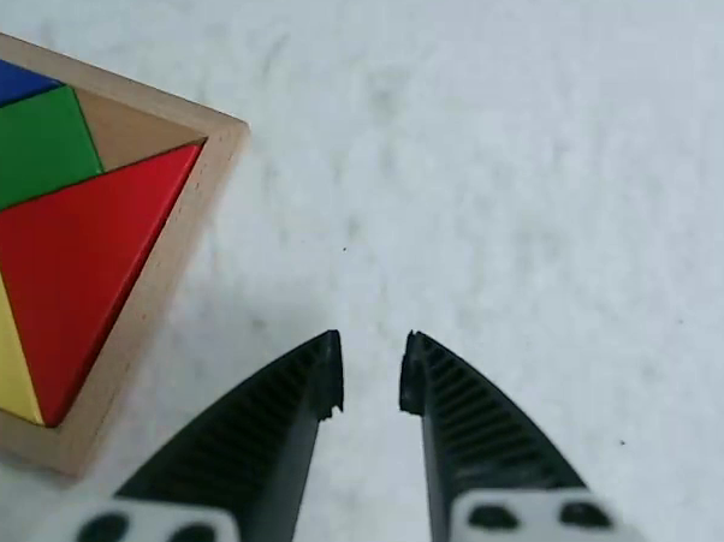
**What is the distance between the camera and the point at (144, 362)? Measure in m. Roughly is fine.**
0.17 meters

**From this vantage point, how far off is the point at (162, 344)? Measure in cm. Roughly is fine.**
17 centimeters

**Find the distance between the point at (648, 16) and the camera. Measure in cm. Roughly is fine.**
21 centimeters

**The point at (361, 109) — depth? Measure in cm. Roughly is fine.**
20 centimeters

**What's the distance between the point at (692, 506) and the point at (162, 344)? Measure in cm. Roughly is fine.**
17 centimeters

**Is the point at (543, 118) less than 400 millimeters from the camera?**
yes

